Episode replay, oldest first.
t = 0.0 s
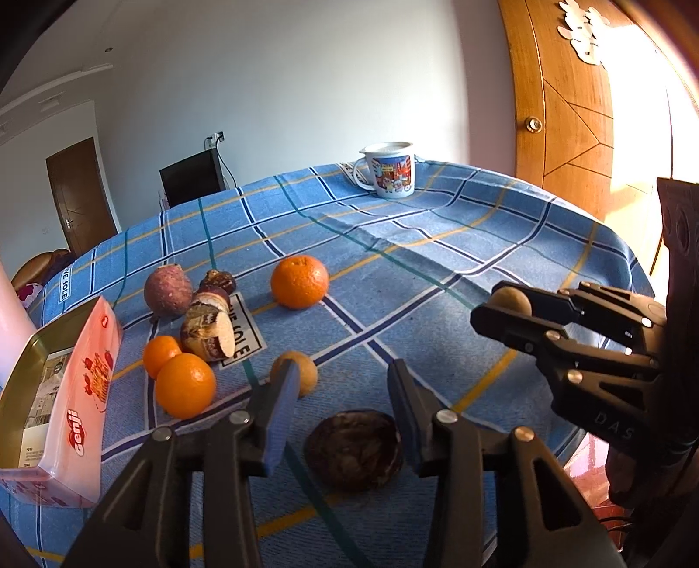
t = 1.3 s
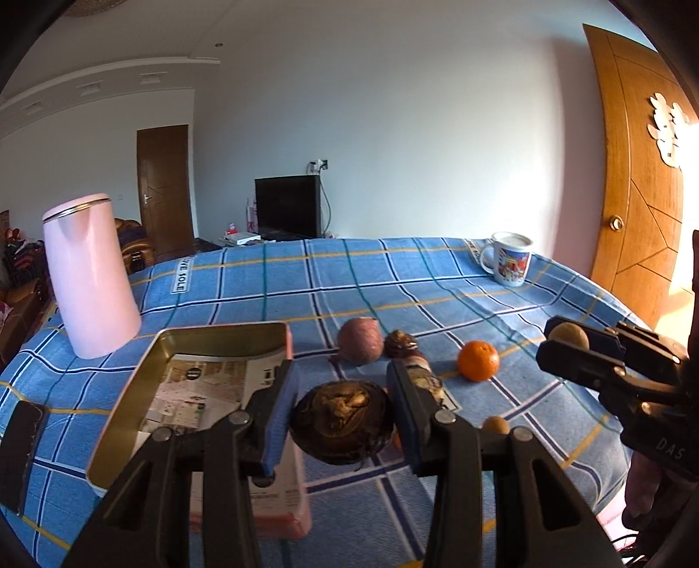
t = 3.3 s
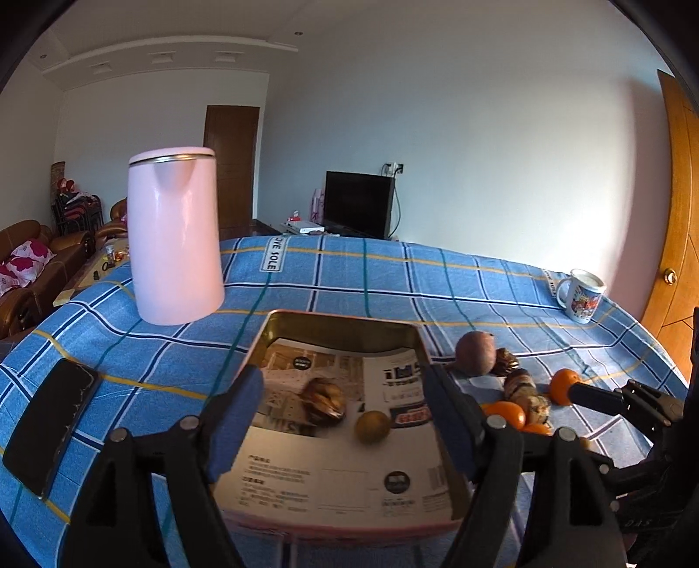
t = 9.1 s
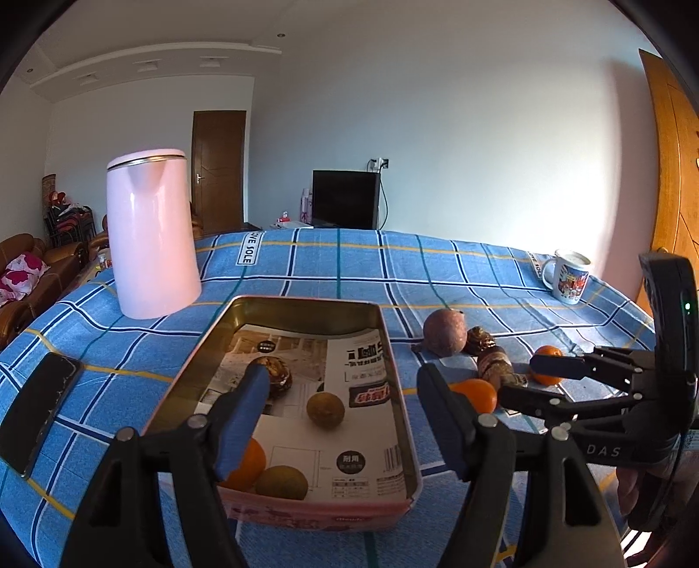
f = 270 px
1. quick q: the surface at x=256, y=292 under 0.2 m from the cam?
no
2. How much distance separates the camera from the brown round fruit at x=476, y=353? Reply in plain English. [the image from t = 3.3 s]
Around 0.242 m.
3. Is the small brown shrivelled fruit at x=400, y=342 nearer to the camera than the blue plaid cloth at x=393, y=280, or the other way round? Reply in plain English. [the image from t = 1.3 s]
The small brown shrivelled fruit sits closer.
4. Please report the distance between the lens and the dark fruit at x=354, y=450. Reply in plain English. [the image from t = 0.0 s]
It's about 0.090 m away.
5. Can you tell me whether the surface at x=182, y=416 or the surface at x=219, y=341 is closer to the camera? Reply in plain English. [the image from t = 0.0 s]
The surface at x=182, y=416, by the look of it.
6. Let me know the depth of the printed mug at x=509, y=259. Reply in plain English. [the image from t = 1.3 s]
About 0.461 m.
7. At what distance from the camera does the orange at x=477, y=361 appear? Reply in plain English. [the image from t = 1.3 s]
The depth is 0.238 m.
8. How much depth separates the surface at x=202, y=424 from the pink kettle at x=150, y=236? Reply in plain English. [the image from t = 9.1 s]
0.190 m more distance.
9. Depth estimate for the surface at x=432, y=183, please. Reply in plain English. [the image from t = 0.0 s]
Approximately 0.452 m.
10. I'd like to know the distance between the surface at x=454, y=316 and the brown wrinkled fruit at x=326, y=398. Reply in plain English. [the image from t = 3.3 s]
Somewhere around 0.266 m.
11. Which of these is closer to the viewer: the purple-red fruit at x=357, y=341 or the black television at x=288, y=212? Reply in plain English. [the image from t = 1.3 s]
The purple-red fruit is nearer.
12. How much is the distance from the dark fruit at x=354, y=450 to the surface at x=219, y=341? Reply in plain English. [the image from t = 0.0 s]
Around 0.111 m, point to point.
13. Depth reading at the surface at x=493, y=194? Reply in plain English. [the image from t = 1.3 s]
It's about 1.055 m away.
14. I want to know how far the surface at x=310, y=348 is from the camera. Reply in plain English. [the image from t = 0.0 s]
Looks like 0.173 m.
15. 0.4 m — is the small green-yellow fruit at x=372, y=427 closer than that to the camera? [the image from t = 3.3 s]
yes
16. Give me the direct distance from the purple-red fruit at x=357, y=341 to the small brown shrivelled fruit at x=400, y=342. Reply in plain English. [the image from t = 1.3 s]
0.055 m or so.
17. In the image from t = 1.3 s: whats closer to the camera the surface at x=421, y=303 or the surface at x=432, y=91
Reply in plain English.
Closer: the surface at x=421, y=303
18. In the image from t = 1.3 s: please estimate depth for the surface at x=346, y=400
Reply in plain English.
Its depth is about 0.096 m.
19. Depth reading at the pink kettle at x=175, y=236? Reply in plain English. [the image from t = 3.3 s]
Close to 0.258 m.
